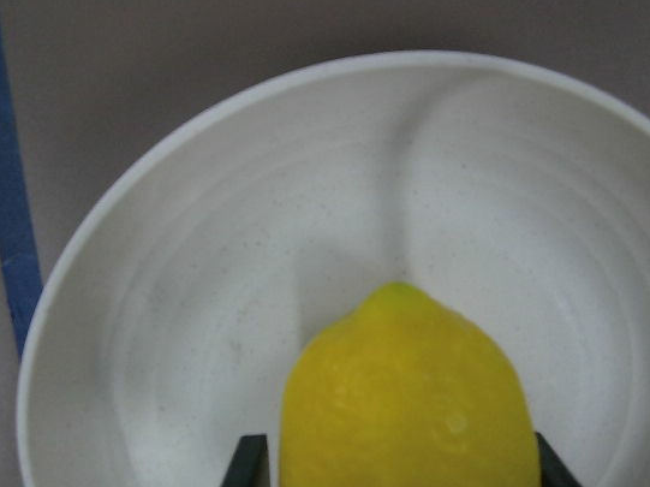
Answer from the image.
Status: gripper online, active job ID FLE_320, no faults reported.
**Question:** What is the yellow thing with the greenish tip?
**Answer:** A lemon.

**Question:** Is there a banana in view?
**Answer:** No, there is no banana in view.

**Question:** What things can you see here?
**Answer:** I can see a lemon, a white bowl, a strip of blue tape, a grey surface and the dark tips of a gripper.

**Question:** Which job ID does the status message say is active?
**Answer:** The active job ID is FLE_320.

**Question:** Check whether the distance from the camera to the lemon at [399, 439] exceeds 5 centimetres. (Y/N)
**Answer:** Y

